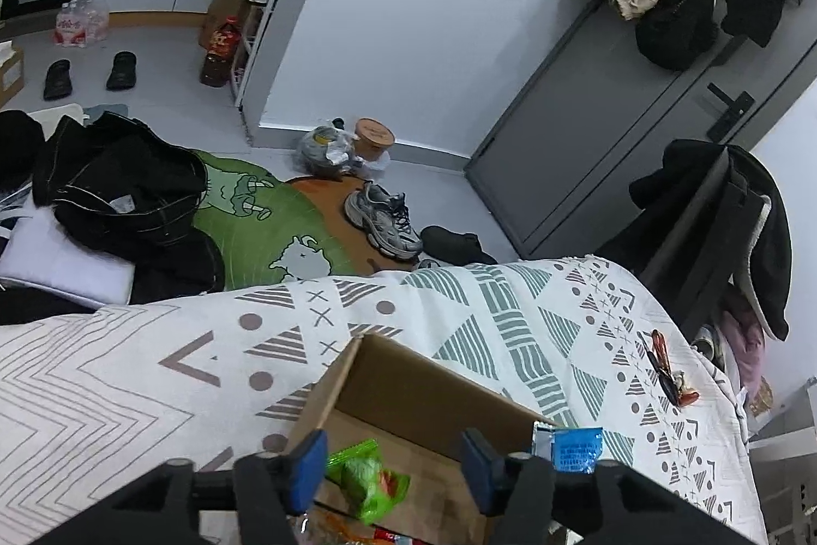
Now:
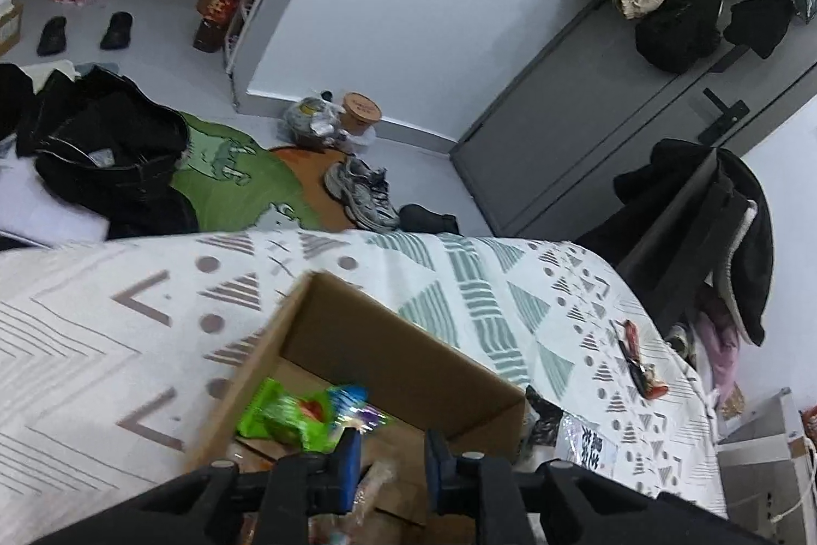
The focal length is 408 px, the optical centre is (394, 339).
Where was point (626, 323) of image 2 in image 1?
[654, 333]
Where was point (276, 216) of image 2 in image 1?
[300, 249]
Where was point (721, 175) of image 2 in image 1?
[734, 174]
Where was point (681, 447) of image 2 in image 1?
[714, 450]
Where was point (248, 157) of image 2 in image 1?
[266, 191]
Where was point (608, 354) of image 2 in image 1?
[639, 367]
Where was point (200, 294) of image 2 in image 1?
[247, 352]
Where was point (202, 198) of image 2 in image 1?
[224, 236]
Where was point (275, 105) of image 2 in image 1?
[288, 136]
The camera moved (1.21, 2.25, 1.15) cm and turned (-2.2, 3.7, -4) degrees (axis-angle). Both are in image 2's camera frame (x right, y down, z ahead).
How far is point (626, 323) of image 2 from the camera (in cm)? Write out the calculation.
Match in image 1: (654, 333)
Lens distortion: too large to triangulate
Estimated depth ≈ 61.3 cm
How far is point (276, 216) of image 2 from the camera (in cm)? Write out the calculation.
Match in image 1: (300, 249)
Lens distortion: small
Without the rotation = (300, 249) rotated by (2.2, -3.7, 4) degrees = (278, 223)
Parallax in y = 223 - 216 = 7 px, too small to triangulate
Estimated depth ≈ 93.5 cm
